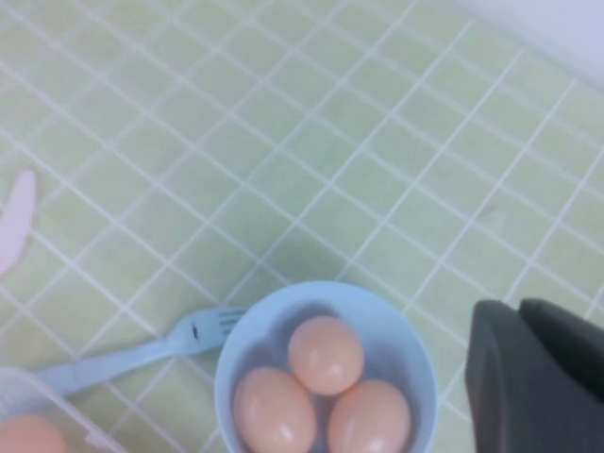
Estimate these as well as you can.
Input: Give the 3D distance separating the surface at (507,327) and the bowl near (397,326). No need to be exact.
Output: 240 millimeters
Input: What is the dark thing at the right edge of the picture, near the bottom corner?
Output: It looks like the dark gripper finger of the device holding the camera.
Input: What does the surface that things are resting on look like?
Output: It is a pale green surface with a grid of light lines, like a checked cloth or tiles.
Input: Distance from the surface at (418,192) to the surface at (276,260)? No need to be exact.
Output: 120 millimeters
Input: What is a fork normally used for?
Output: Picking up and eating food
